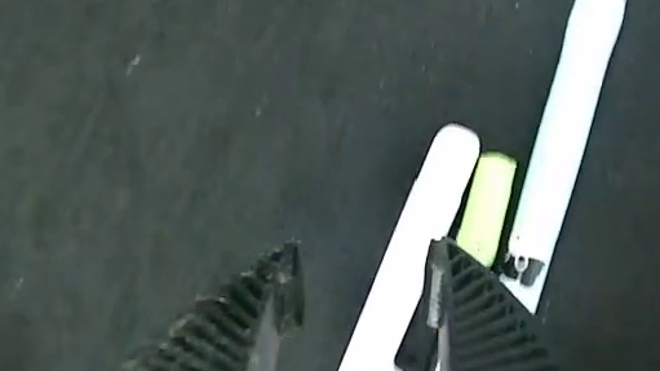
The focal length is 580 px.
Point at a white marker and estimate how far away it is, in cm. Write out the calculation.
Location: (596, 17)
Opposite edges: (544, 113), (589, 126)
Span in pixels = √((589 − 544)² + (126 − 113)²) = 47 px
Actual span ≈ 1.1 cm
Depth = focal length × actual span ÷ span in pixels = 580 × 1.1 ÷ 47 = 13.6 cm
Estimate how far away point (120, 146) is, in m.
0.146
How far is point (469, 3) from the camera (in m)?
0.137
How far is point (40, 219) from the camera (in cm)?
15.1
